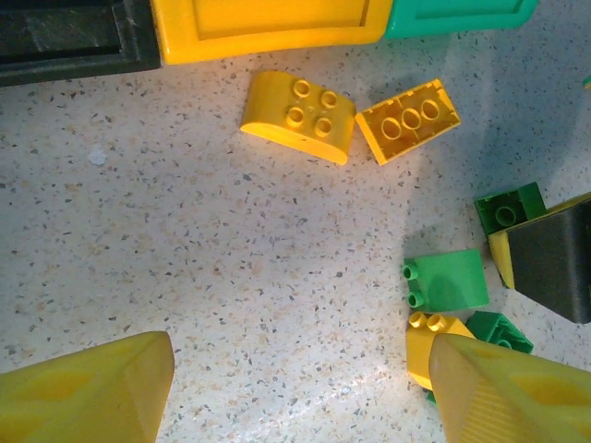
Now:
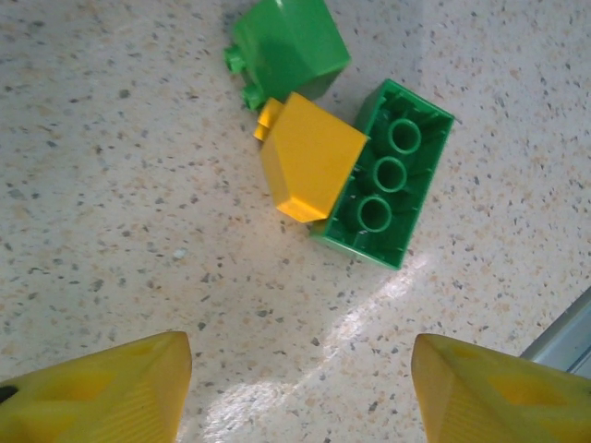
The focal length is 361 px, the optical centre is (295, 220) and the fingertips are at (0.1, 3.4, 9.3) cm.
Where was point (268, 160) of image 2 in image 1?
[415, 343]
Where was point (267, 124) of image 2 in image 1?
[435, 330]
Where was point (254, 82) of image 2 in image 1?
[421, 291]
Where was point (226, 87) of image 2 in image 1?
[396, 283]
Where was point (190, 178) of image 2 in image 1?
[363, 339]
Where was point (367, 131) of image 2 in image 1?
[487, 340]
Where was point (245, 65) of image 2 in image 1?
[416, 278]
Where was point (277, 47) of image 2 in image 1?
[446, 282]
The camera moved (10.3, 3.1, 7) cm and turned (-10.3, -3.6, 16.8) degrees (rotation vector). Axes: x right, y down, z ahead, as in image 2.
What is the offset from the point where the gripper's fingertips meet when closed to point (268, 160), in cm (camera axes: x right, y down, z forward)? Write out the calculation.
Match in image 1: (415, 343)
Lens distortion: small
Corrected for the turn = (415, 343) rotated by (10.3, 3.6, -16.8) degrees = (457, 235)
Disparity in x = 457 - 268 = 189 px
Pixels from centre = 457 - 295 = 162 px
Depth = (focal length · move right - pixels from centre · move ahead) / disparity = (361 · 10.3 - 162 · 7) / 189 = (3718.3 - 1134) / 189 = 2584.3 / 189 = 13.7 cm
Right of the camera = (x - centre x) · depth / focal length = (268 - 295) · 13.7 / 361 = -1.0 cm
Down from the camera = (y - centre y) · depth / focal length = (160 - 220) · 13.7 / 361 = -2.3 cm
From the fingertips = (right, down, depth) - fingertips = (-1.0, -2.3, 13.7) - (0.1, 3.4, 9.3) = (-1.1, -5.7, 4.4) cm
If I closed now, would that point be between the fingertips? no
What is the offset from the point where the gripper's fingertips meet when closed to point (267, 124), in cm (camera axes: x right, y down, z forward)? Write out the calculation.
Match in image 1: (435, 330)
Lens distortion: small
Corrected for the turn = (435, 330) rotated by (10.3, 3.6, -16.8) degrees = (474, 217)
Disparity in x = 474 - 267 = 207 px
Pixels from centre = 474 - 295 = 179 px
Depth = (focal length · move right - pixels from centre · move ahead) / disparity = (361 · 10.3 - 179 · 7) / 207 = (3718.3 - 1253) / 207 = 2465.3 / 207 = 11.9 cm
Right of the camera = (x - centre x) · depth / focal length = (267 - 295) · 11.9 / 361 = -0.9 cm
Down from the camera = (y - centre y) · depth / focal length = (124 - 220) · 11.9 / 361 = -3.2 cm
From the fingertips = (right, down, depth) - fingertips = (-0.9, -3.2, 11.9) - (0.1, 3.4, 9.3) = (-1.0, -6.6, 2.6) cm
If I closed now, would that point be between the fingertips? no
